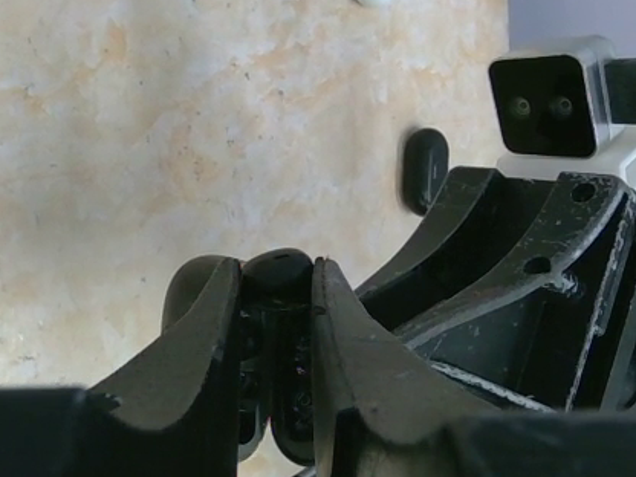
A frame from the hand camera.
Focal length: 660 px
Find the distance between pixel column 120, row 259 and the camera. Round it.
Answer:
33cm
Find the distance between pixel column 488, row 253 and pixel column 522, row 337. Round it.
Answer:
4cm
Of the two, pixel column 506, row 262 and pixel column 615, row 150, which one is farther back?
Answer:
pixel column 615, row 150
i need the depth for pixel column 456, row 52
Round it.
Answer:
55cm
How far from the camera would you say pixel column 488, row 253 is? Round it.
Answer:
24cm
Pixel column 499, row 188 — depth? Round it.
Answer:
25cm
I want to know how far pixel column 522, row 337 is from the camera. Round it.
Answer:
21cm
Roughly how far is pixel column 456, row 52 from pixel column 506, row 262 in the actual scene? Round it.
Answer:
39cm
